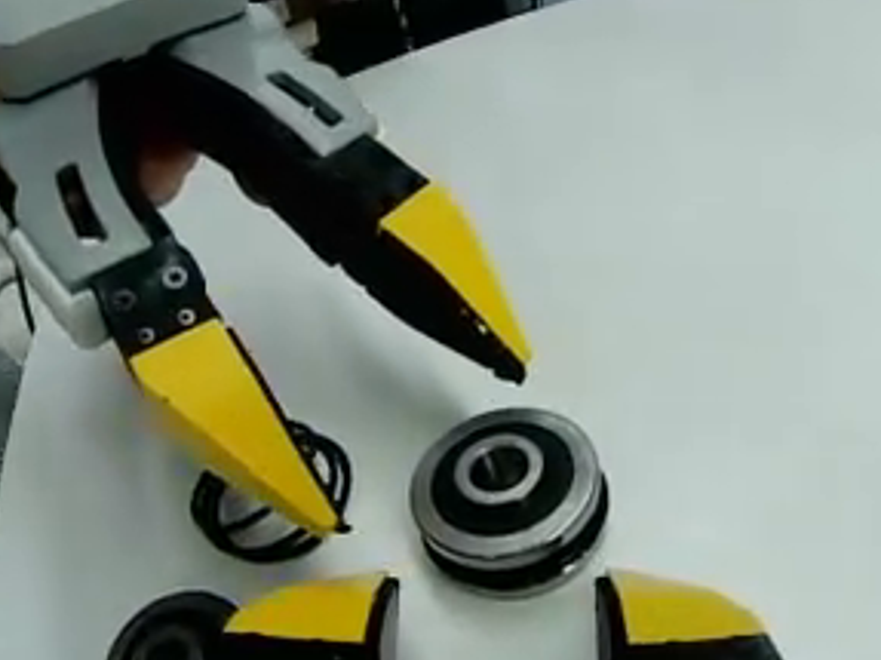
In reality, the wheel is 1.6 in wide.
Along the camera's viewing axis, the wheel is 5.1 in out.
